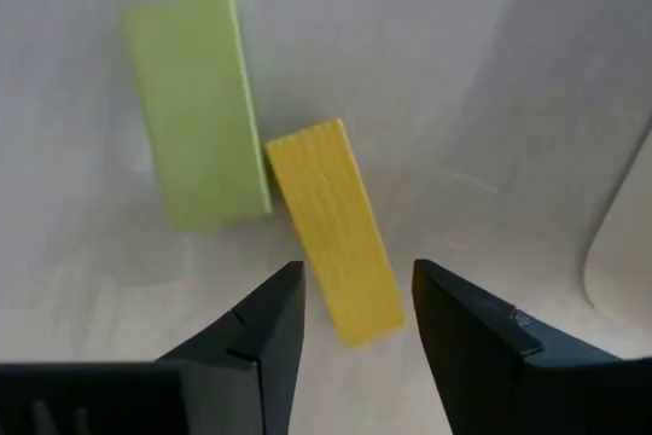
From the camera's view, does putting your hand on the left side of the yellow bar seen at <336, 230> and pushing move the yellow bar seen at <336, 230> toward the light green bar seen at <194, 115>?
No

If the camera pans steadily, which direction, left or right, keeps the light green bar seen at <194, 115> in view the longest?
Left

Taking the top-left corner as the origin, which would have the minimum y pixel coordinate, the light green bar seen at <194, 115> or the yellow bar seen at <336, 230>?
The light green bar

